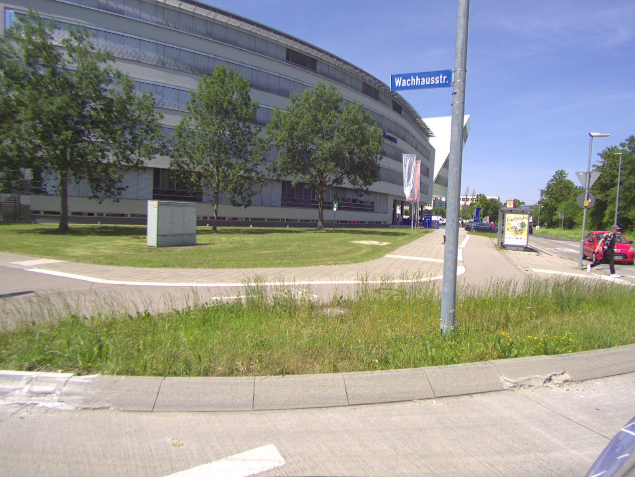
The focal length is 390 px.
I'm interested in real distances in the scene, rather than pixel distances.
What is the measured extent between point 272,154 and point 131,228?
53.2 ft

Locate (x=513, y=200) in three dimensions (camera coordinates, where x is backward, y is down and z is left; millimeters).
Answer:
(-27533, -2520, -13722)

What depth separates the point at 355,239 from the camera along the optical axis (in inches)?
832

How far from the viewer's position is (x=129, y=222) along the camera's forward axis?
32.7 metres

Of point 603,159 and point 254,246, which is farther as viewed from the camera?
point 603,159

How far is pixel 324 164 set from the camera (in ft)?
91.8

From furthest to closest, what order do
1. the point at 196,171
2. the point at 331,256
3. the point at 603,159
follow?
the point at 603,159, the point at 196,171, the point at 331,256

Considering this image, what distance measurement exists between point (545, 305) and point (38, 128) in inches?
845

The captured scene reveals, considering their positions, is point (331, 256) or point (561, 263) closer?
point (331, 256)

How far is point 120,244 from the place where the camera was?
15060mm

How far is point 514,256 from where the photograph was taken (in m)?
16.8

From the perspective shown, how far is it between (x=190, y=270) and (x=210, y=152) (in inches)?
699

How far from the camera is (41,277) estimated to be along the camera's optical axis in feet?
28.0

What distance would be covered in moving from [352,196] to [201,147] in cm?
2696

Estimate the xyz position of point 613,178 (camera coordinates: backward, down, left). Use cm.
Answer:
(-7698, -1123, -5790)

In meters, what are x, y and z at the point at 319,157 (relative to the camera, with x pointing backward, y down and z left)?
(-28.10, -5.59, -0.15)

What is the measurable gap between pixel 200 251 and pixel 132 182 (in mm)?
22716

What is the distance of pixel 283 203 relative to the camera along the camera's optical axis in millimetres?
41104

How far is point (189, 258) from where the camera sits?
11634mm

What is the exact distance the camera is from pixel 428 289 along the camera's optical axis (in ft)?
20.1

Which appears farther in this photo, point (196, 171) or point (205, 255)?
point (196, 171)

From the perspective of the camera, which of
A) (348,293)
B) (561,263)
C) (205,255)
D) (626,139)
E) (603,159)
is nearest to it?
(348,293)

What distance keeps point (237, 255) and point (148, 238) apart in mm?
4108
